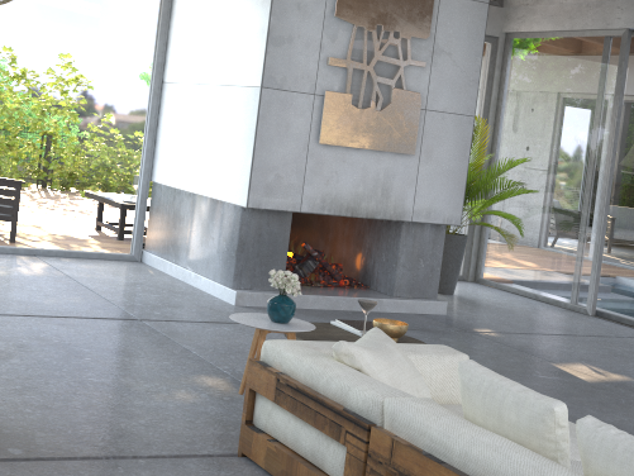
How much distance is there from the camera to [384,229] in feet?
32.2

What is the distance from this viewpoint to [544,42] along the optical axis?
38.4 ft

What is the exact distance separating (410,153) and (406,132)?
0.18 metres

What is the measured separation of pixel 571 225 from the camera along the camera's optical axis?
11.2 meters

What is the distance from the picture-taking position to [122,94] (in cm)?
1030

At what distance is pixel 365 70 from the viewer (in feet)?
29.5

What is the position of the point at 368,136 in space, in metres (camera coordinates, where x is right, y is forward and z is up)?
(0.42, 9.09, 0.83)

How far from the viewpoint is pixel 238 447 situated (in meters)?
4.90

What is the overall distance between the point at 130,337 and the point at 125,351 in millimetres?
423

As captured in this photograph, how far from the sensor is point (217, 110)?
931 centimetres

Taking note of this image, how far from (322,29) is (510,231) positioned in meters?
4.09

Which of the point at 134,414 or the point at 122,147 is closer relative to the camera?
the point at 134,414

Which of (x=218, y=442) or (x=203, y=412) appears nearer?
(x=218, y=442)

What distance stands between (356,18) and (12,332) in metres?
3.84

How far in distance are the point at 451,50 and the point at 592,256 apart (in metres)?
2.76

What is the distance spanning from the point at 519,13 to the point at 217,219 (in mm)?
4639

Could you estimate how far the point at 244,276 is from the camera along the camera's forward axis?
29.3 feet

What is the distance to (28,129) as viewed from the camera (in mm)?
9925

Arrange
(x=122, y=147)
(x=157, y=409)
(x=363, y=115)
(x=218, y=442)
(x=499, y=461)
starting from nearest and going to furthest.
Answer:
(x=499, y=461) < (x=218, y=442) < (x=157, y=409) < (x=363, y=115) < (x=122, y=147)

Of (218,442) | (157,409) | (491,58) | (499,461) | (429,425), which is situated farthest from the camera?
(491,58)

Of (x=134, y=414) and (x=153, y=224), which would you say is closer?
(x=134, y=414)

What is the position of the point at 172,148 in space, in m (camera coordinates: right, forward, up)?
(-1.31, 10.11, 0.81)

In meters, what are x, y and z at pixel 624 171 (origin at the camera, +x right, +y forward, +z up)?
(2.89, 10.76, 0.63)
